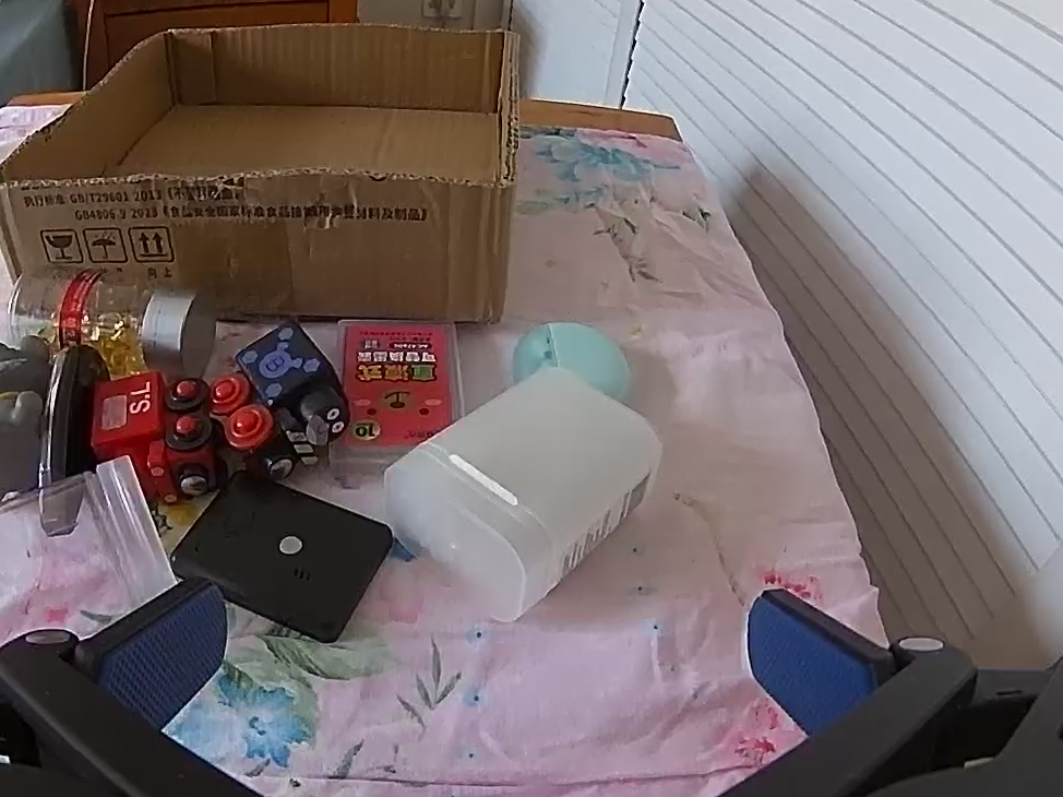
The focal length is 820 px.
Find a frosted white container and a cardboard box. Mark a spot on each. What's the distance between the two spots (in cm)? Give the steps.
Frosted white container: at (514, 494), depth ~ 26.2 cm
Cardboard box: at (175, 193), depth ~ 32.9 cm
Gap in the image plane ~ 18.9 cm
Depth gap = 32.9 - 26.2 = 6.7 cm
Straight-line distance = sqrt(gap in the image plane**2 + depth gap**2) = sqrt(18.9**2 + 6.7**2) = 20.1 cm
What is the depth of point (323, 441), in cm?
31.0
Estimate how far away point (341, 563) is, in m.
0.28
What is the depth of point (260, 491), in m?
0.30
